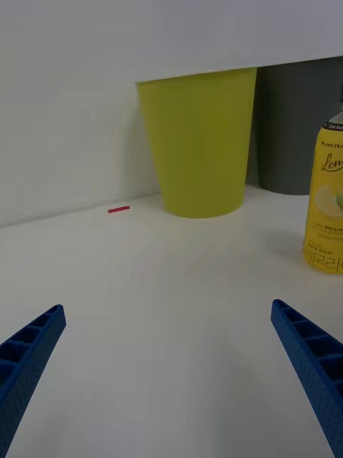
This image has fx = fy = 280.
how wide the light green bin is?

Around 16.7 centimetres across.

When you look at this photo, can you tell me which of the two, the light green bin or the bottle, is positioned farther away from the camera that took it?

The light green bin is the more distant one.

